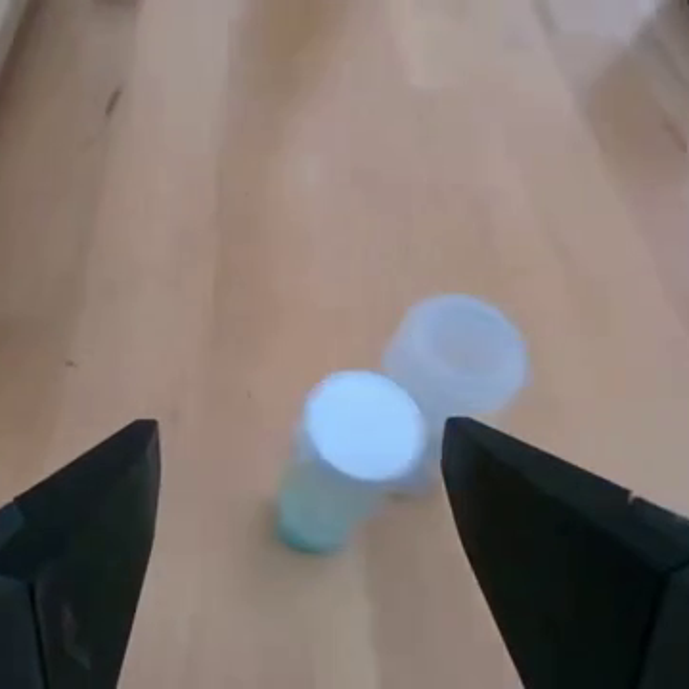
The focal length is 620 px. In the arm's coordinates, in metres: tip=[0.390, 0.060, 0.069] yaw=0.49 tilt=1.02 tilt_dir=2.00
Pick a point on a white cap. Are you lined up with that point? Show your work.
White cap: pixel (362, 422)
Going straight down, the gripper lands at: (270, 580)
Error right in the image ≈ 0.013 m
Error up in the image ≈ 0.016 m
Image right, in the arm's axes = (cos(yaw), sin(yaw)) = (cos(0.49), sin(0.49)) = (0.882, 0.471)
Image up, in the arm's axes = (-sin(yaw), cos(yaw)) = (-0.471, 0.882)
Move = error right * image right + error up * image up = 0.013 * (0.882, 0.471) + 0.016 * (-0.471, 0.882) = (0.004, 0.020) m
Target = tip + move = (0.390, 0.060) + (0.004, 0.020) = (0.394, 0.080) m
Length of the move = sqrt(0.004^2 + 0.020^2) = 0.02040 m
Lined up (within 0.02 m)? 0.02040 >= 0.02, so no
